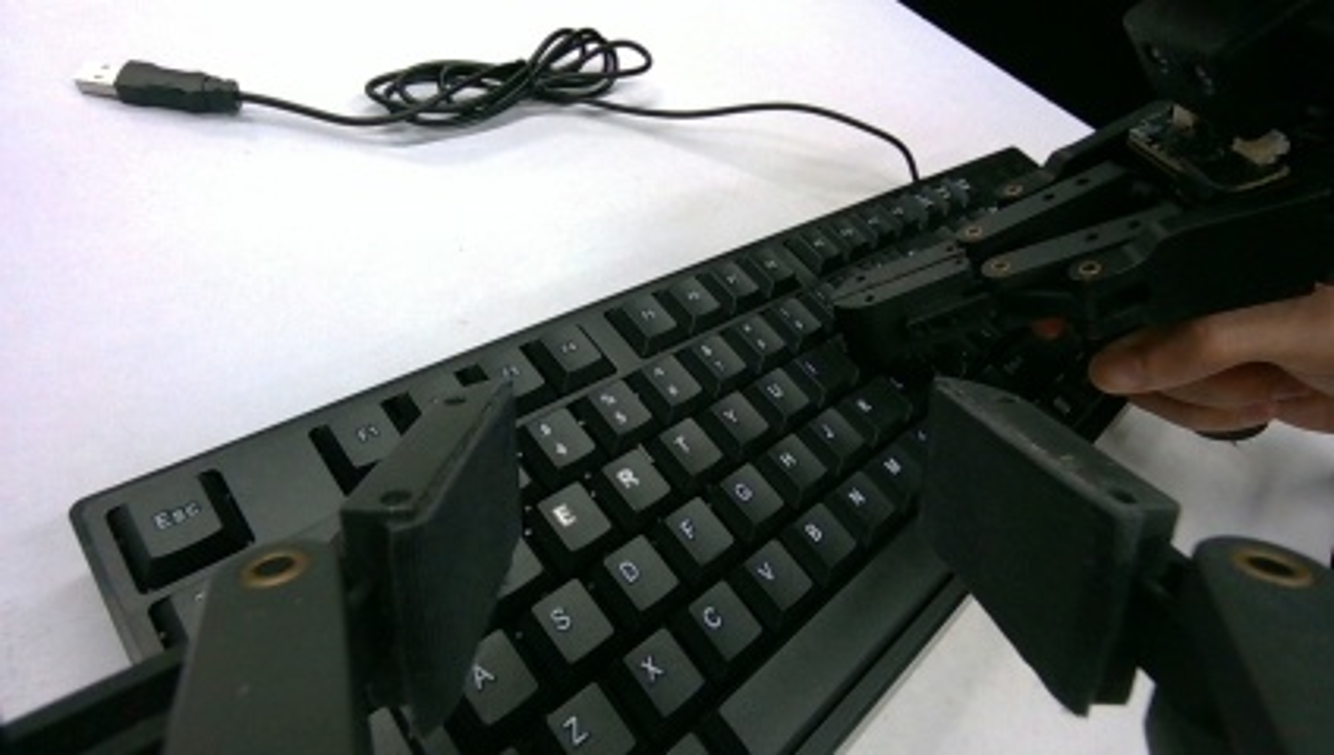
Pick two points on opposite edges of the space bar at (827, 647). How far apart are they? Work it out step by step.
Actual span ≈ 1.5 cm
Edges: (806, 626), (855, 675)
Apparent span = √((855 − 806)² + (675 − 626)²) = 69 px
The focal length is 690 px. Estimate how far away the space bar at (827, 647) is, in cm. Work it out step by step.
Distance = focal length × actual span / apparent span = 690 × 1.5 / 69 = 15.0 cm
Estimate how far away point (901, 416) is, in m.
0.210
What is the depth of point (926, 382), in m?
0.223
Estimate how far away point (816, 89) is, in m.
0.395
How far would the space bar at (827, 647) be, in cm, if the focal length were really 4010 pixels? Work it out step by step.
Distance = focal length × actual span / apparent span = 4010 × 1.5 / 69 = 87.2 cm
